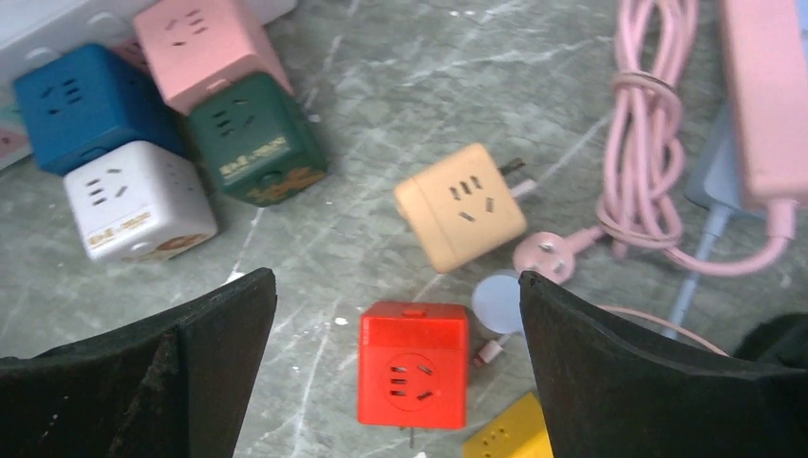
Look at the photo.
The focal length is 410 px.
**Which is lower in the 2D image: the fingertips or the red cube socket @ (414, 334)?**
The red cube socket @ (414, 334).

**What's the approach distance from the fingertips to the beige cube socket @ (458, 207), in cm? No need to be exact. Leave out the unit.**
7

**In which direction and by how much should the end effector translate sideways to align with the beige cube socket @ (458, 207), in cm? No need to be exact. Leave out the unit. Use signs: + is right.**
3

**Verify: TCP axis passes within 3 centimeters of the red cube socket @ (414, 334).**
No.

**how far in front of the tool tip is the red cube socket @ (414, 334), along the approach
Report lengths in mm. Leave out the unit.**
17

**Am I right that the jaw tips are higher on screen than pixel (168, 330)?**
Yes.

